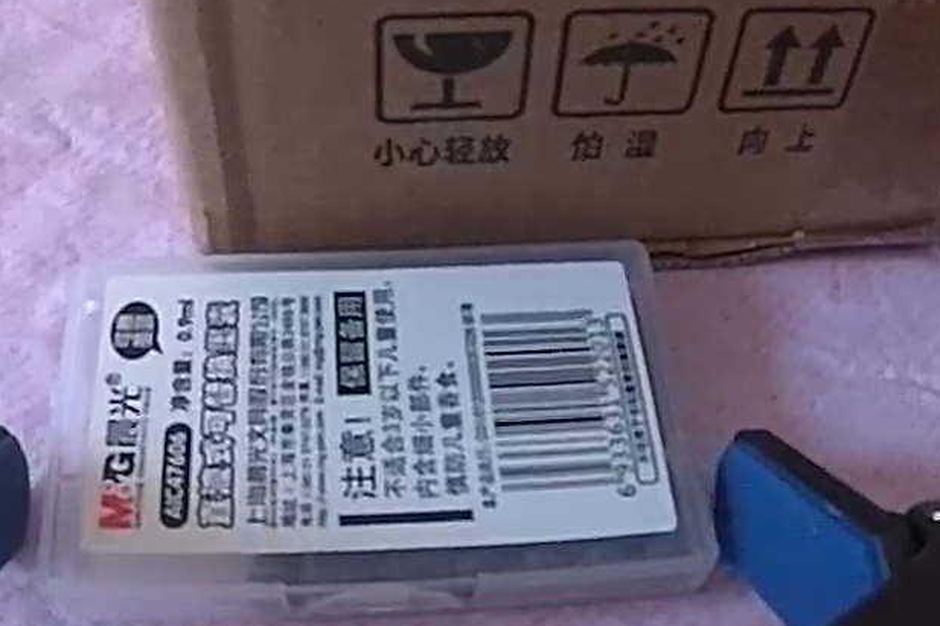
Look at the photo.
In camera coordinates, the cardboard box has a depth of 5.6in.
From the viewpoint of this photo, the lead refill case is 5.8in away.
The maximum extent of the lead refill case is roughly 3.3in.
